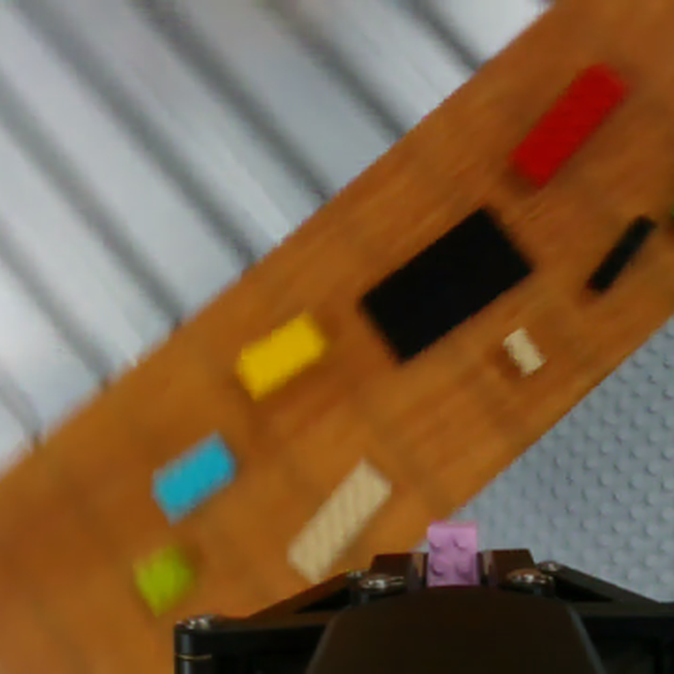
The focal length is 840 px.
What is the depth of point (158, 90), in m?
0.351
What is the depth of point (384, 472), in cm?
33.1
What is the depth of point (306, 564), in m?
0.329
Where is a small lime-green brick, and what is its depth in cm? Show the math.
Position in the image: (161, 570)
Opposite edges: (140, 593), (189, 565)
Size in the image = √((189 - 140)² + (593 - 565)²) = 56 px
Real size ≈ 2.1 cm
Depth = focal length × real size / size in the image = 840 × 2.1 / 56 = 31.5 cm
